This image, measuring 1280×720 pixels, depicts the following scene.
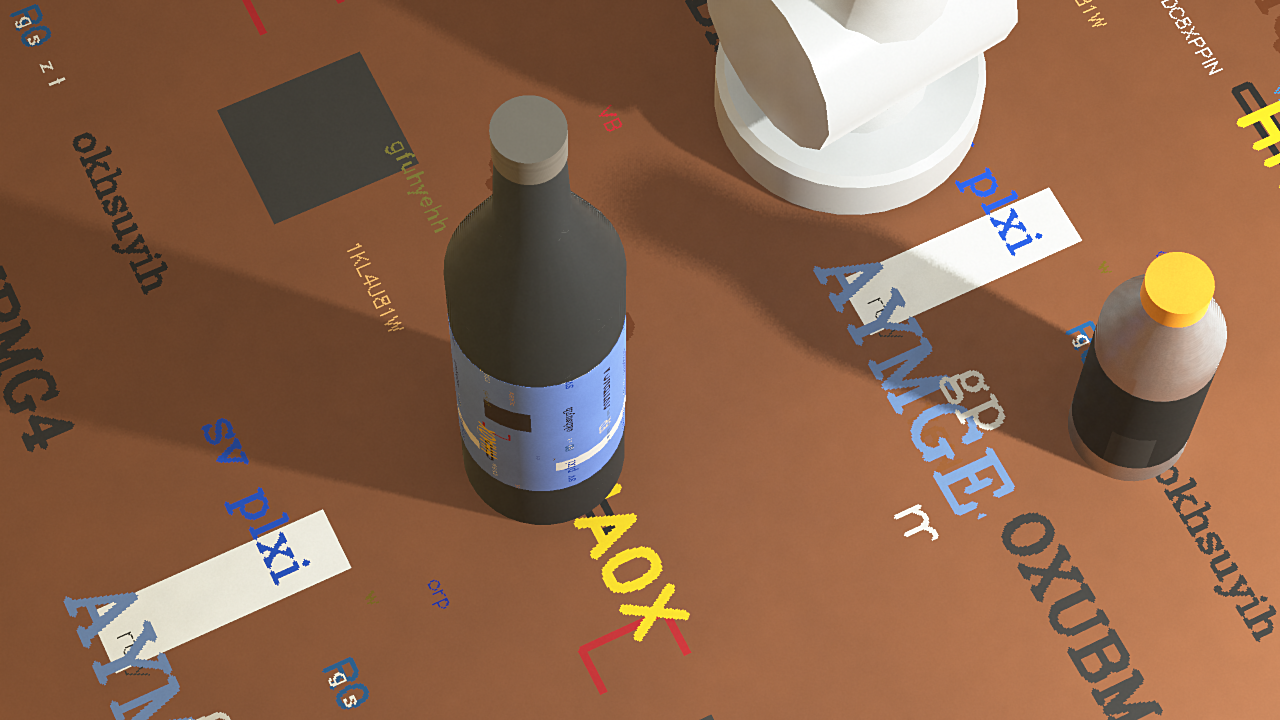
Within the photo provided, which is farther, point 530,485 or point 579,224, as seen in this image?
point 530,485

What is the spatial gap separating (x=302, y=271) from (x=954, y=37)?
33.2cm

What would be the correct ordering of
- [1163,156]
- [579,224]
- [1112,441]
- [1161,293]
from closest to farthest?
[579,224]
[1161,293]
[1112,441]
[1163,156]

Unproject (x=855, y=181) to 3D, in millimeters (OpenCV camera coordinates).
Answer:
(103, -85, 1480)

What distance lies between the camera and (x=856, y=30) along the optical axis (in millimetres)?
1398

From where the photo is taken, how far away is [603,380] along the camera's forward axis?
1326 mm

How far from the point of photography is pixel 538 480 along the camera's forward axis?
1.391 m

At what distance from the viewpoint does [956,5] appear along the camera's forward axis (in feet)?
4.657

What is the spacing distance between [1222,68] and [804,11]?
0.266m

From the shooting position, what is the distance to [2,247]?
1.498 metres

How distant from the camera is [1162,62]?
154.9cm

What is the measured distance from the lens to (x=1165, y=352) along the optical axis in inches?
52.99

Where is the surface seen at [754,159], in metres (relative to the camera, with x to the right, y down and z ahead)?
(0.055, -0.097, 1.497)

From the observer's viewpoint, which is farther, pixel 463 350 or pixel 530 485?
pixel 530 485

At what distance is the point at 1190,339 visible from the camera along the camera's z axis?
1.343 metres

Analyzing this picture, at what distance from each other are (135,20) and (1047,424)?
0.497 m

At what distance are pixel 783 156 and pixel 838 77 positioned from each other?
3.50 inches
